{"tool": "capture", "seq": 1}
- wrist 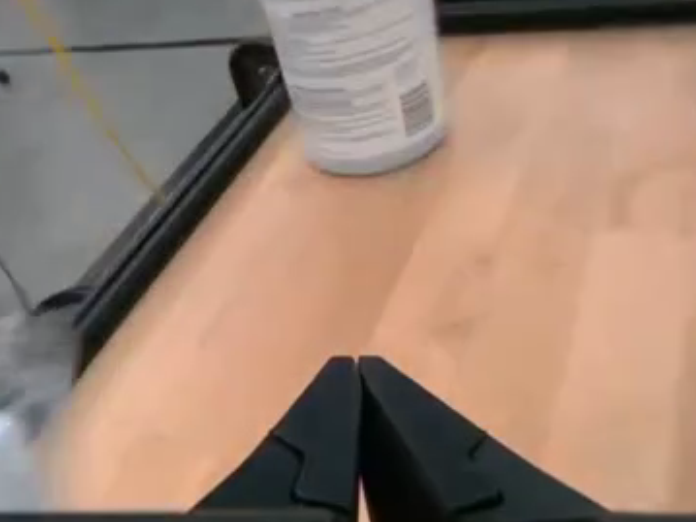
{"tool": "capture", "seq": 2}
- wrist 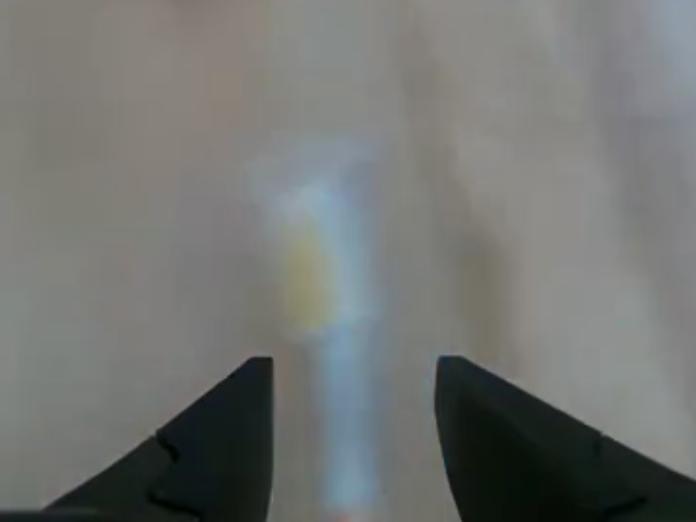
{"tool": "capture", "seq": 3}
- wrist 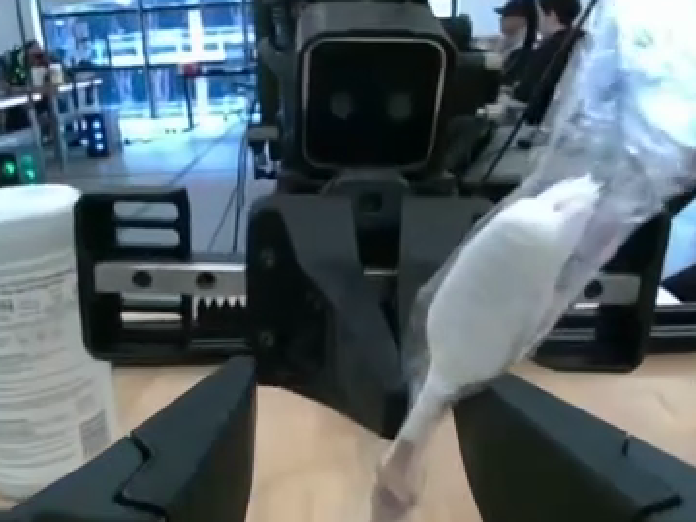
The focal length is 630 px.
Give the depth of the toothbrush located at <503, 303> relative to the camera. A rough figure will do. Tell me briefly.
9 centimetres from the camera.
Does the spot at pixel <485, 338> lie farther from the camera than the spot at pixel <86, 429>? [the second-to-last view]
Yes
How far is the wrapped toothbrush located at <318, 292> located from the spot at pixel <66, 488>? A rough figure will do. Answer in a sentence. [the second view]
That's roughly 6 centimetres.
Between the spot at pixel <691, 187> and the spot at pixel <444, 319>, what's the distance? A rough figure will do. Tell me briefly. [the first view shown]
Looks like 16 centimetres.
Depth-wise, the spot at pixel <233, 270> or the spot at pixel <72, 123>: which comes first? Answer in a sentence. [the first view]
The spot at pixel <233, 270> is closer.
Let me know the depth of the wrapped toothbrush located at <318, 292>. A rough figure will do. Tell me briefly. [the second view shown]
14 centimetres or so.
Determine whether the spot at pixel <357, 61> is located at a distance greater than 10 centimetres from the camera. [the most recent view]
Yes
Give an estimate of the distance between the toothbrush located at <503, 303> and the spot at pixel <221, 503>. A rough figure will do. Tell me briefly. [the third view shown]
Roughly 5 centimetres in a straight line.
